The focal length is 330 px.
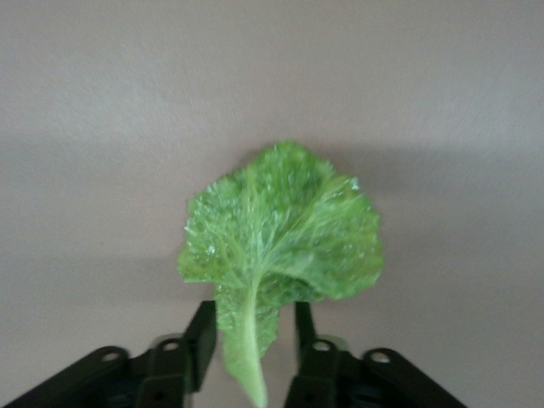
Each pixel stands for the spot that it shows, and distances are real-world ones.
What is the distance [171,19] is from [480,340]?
1.032 feet

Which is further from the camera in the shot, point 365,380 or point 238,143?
point 238,143

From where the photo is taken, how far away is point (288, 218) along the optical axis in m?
0.20

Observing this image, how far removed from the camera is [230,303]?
0.22 meters

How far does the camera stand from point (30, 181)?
8.45 inches

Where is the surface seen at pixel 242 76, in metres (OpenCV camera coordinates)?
(-0.020, -0.082, 0.207)

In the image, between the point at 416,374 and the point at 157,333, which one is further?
the point at 157,333

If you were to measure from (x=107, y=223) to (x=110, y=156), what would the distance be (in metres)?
0.04

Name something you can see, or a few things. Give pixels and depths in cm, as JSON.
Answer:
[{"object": "crinkled green lettuce leaf", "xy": [276, 239], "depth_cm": 20.3}]

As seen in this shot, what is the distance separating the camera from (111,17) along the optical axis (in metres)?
0.20

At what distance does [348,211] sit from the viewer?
0.20m

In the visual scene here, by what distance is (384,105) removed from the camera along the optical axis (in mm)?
214

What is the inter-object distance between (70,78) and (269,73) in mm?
124

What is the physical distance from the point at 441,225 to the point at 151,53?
22.4 centimetres

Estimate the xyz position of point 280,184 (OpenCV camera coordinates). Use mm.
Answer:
(4, -14, 205)

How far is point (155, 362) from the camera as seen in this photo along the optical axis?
0.354 ft

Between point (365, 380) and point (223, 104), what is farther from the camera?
point (223, 104)

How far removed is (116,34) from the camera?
0.20m
